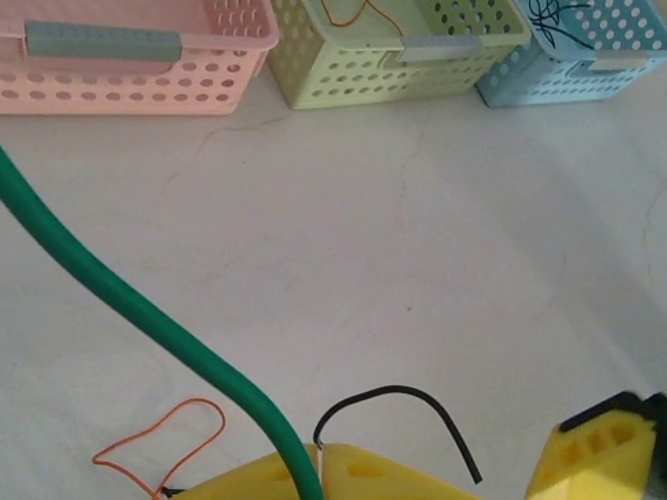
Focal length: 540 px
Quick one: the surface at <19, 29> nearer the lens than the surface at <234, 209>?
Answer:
Yes.
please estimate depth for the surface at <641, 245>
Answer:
Roughly 53.2 cm.
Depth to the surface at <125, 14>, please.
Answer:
Roughly 40.0 cm.
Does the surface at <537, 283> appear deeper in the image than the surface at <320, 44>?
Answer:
Yes.
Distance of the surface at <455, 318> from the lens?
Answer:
Roughly 40.2 cm.
